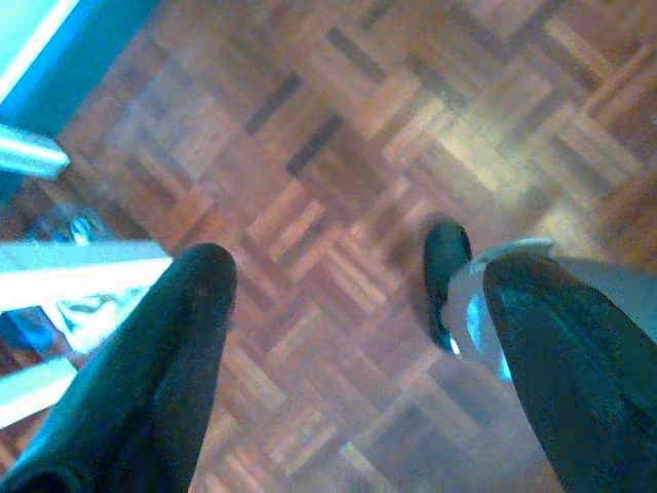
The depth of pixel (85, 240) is 703 mm.
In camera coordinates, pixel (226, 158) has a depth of 675 mm.
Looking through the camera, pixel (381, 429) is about 648 mm away.
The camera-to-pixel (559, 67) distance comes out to 605 mm.
